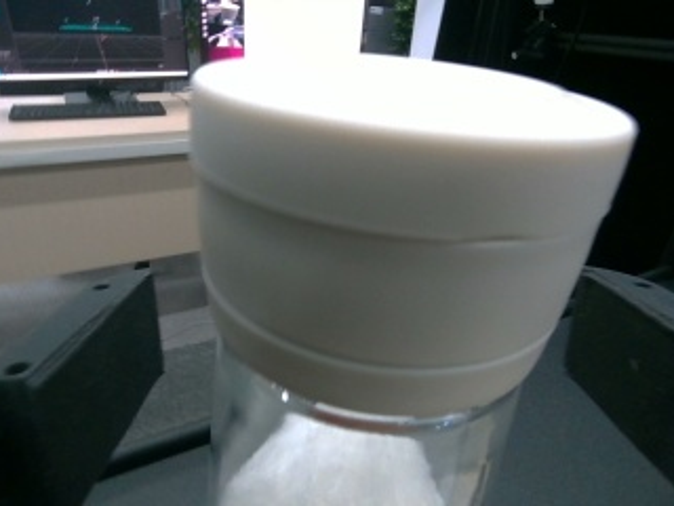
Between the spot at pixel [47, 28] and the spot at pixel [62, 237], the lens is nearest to the spot at pixel [62, 237].
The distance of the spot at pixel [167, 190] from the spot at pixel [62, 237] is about 0.33 m.
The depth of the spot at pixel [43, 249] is 1.32 m.
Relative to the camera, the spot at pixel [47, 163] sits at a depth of 1.24 m.
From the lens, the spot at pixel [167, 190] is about 1.42 m away.
